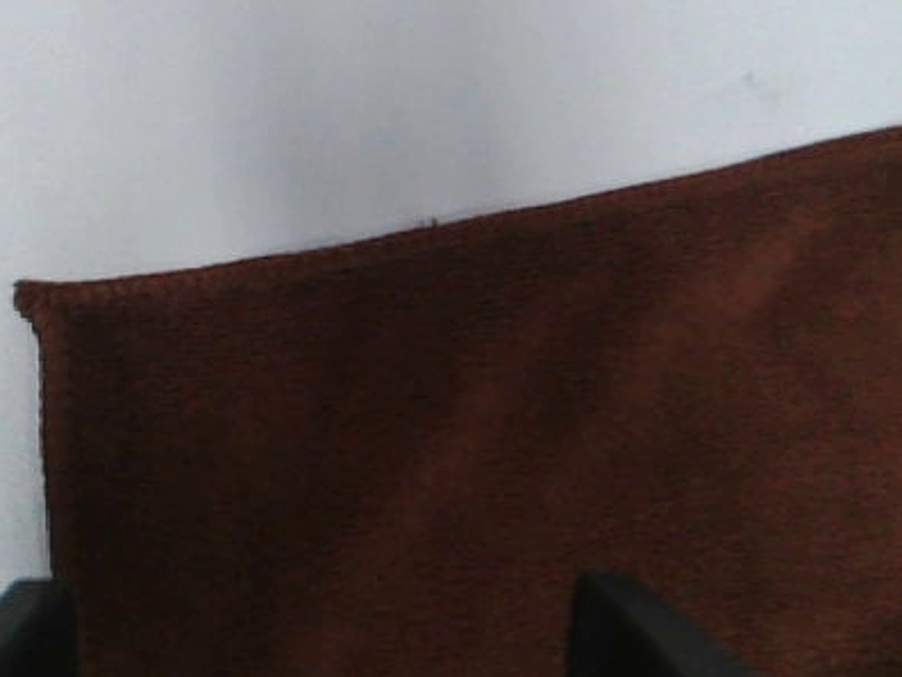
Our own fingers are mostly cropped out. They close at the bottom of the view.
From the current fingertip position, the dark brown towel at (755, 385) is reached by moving 76 millimeters to the right, 1 millimeter up and 77 millimeters forward.
